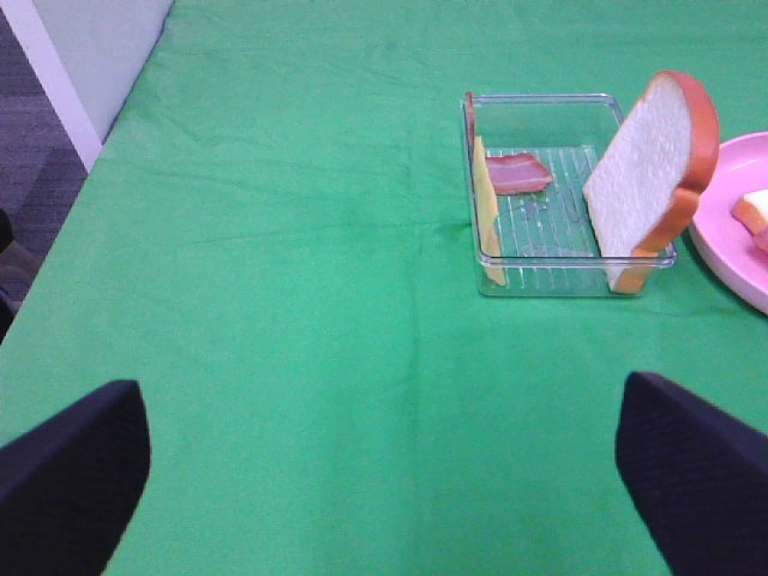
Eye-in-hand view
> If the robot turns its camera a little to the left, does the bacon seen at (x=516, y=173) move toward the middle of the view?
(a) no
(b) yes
(a)
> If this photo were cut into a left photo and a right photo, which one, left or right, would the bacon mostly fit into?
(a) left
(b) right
(b)
